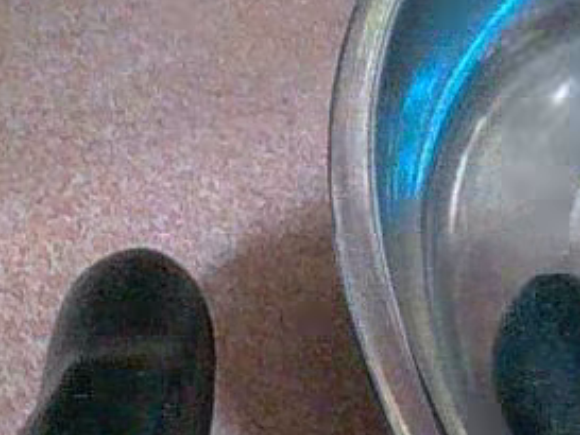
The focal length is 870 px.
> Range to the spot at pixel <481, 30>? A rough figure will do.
153mm
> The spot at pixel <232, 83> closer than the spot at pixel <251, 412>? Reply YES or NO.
NO
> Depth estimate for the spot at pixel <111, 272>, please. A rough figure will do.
97mm
